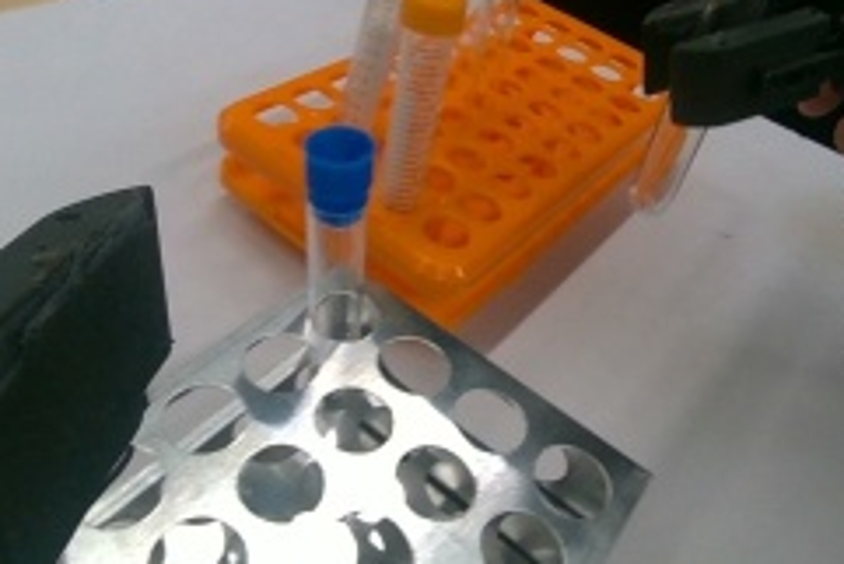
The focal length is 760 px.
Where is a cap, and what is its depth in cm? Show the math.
Location: (341, 145)
Opposite edges: (339, 127), (339, 225)
Apparent size = 225 - 127 = 98 px
Actual size ~ 2.2 cm
Depth = focal length * actual size / apparent size = 760 * 2.2 / 98 = 17.1 cm
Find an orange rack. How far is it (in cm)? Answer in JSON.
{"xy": [548, 113], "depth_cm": 36.6}
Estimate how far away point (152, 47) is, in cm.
41.8
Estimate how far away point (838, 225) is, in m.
0.428
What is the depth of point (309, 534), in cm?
15.3
